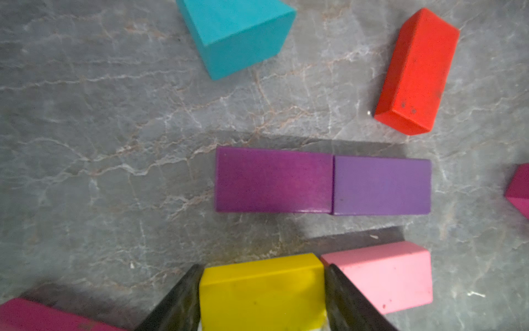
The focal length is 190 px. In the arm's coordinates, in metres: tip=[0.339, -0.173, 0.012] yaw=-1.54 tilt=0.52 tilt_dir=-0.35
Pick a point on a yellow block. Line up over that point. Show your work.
Yellow block: pixel (267, 294)
Going straight down, the gripper lands at: (262, 272)
Gap right in the image ≈ 0.000 m
Gap up in the image ≈ -0.005 m
Image right, in the arm's axes = (cos(yaw), sin(yaw)) = (cos(-1.54), sin(-1.54)) = (0.031, -1.000)
Image up, in the arm's axes = (-sin(yaw), cos(yaw)) = (1.000, 0.031)
Move = gap right × image right + gap up × image up = 0.000 × (0.031, -1.000) + (-0.005) × (1.000, 0.031) = (-0.005, 0.000) m
Goal = tip + move = (0.339, -0.173) + (-0.005, 0.000) = (0.334, -0.173) m
Length of the move = √((-0.005)² + 0.000²) = 0.005 m
Lined up before the move (within 0.02 m)? 0.005 < 0.02, so yes
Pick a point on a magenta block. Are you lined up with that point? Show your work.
Magenta block: pixel (267, 181)
Going straight down, the gripper lands at: (262, 272)
Gap right in the image ≈ 0.001 m
Gap up in the image ≈ 0.044 m
Image right, in the arm's axes = (cos(yaw), sin(yaw)) = (cos(-1.54), sin(-1.54)) = (0.031, -1.000)
Image up, in the arm's axes = (-sin(yaw), cos(yaw)) = (1.000, 0.031)
Move = gap right × image right + gap up × image up = 0.001 × (0.031, -1.000) + 0.044 × (1.000, 0.031) = (0.044, 0.000) m
Goal = tip + move = (0.339, -0.173) + (0.044, 0.000) = (0.383, -0.173) m
Length of the move = √(0.044² + 0.000²) = 0.044 m
Lined up (within 0.02 m)? 0.044 ≥ 0.02, so no
